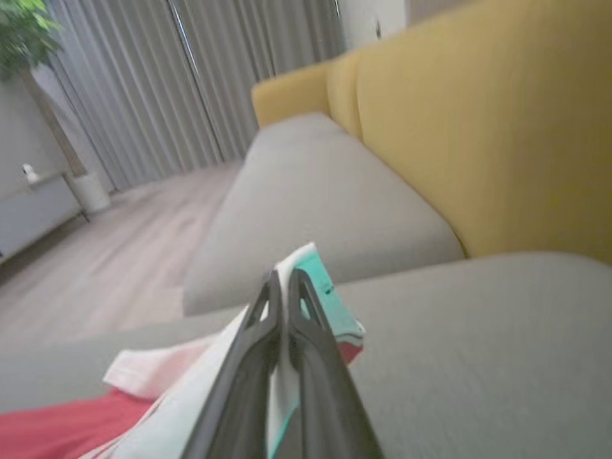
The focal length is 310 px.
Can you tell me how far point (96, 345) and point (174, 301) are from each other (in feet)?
2.603

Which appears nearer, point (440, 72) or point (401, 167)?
point (440, 72)

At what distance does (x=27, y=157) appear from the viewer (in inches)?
101.86

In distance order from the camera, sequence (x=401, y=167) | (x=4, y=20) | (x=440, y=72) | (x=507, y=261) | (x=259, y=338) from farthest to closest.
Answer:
(x=4, y=20), (x=401, y=167), (x=440, y=72), (x=507, y=261), (x=259, y=338)

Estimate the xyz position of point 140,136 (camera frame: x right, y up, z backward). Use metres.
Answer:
(-1.900, 1.067, -3.539)

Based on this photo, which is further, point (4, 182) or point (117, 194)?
point (117, 194)

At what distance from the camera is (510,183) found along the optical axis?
48.4 centimetres

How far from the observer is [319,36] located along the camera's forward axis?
10.739 ft

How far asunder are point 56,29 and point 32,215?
186.3 cm

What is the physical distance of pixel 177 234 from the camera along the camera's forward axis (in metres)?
1.877

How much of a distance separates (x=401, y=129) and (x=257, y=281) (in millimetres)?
583

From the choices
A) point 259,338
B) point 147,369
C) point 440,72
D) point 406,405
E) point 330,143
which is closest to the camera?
point 259,338

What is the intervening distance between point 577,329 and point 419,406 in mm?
173

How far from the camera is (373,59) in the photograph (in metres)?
1.143

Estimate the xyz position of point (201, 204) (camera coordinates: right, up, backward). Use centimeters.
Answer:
(-79.0, 18.4, -232.6)

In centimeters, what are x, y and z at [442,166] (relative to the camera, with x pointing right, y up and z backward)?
(26.7, 12.3, -64.7)

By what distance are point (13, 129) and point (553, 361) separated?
3659 mm

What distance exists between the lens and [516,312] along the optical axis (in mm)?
329

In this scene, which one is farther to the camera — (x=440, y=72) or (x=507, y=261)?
(x=440, y=72)

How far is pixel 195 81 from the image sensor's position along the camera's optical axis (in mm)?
3351

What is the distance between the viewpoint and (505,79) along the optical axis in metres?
0.447

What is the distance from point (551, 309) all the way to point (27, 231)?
2.855 metres

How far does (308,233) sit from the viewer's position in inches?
25.06
